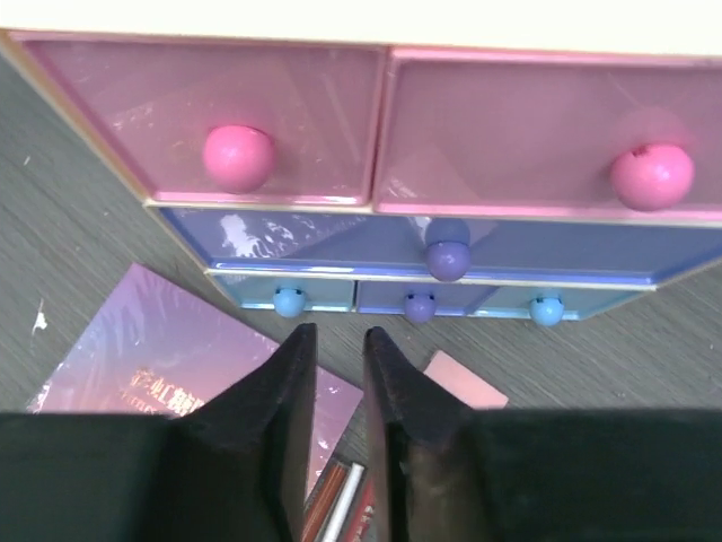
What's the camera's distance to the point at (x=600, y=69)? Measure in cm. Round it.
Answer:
11cm.
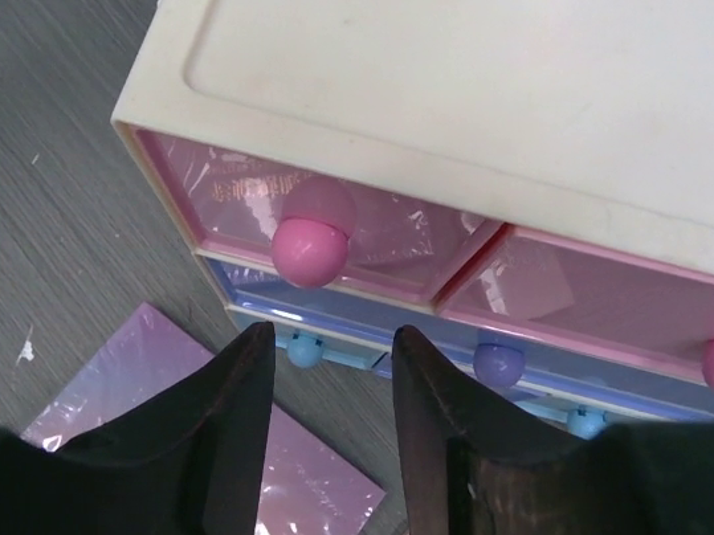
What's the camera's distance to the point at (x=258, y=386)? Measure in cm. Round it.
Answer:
12cm.
